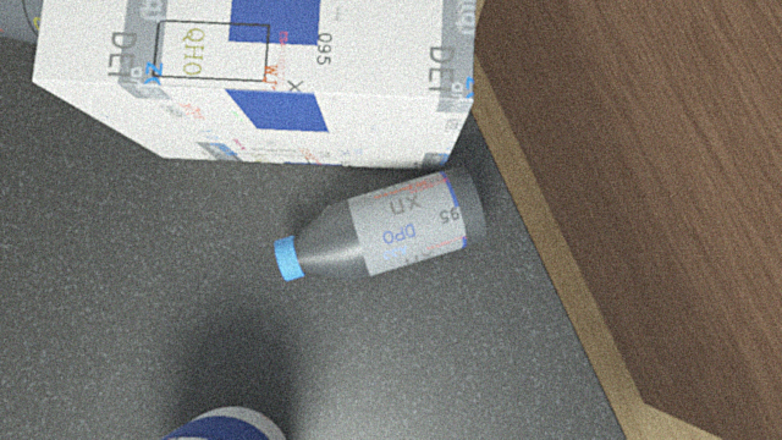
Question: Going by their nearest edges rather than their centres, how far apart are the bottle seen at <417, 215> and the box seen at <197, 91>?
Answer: 0.7 centimeters

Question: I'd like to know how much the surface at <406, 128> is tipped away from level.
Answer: 90°

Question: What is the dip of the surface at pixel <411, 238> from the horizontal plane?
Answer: 29°

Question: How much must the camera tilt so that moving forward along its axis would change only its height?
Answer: 7°

